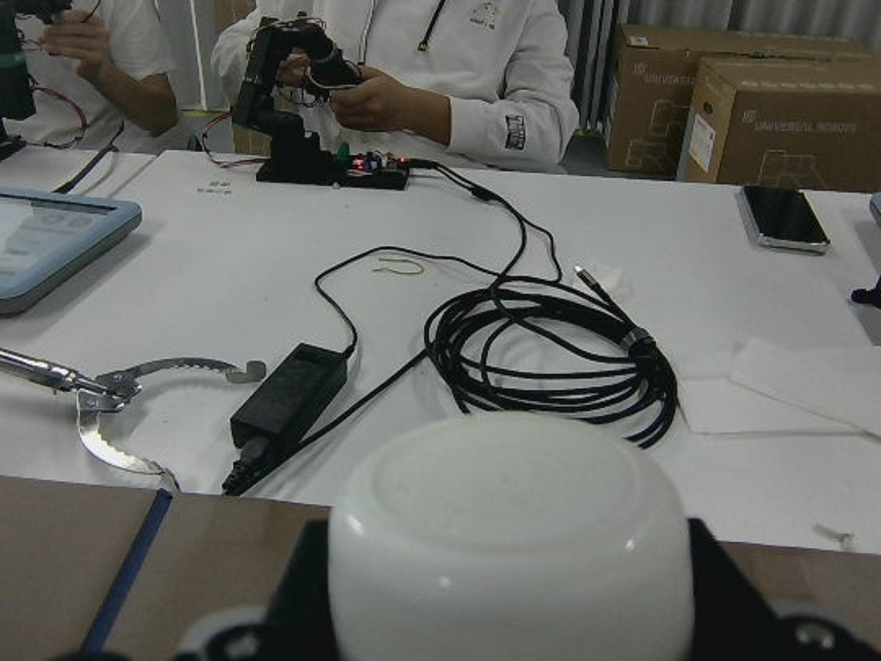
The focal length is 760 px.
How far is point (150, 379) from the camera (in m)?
0.638
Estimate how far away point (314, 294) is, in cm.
76.3
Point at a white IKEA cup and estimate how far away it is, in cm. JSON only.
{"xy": [504, 542], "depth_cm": 11.3}
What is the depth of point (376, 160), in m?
1.011
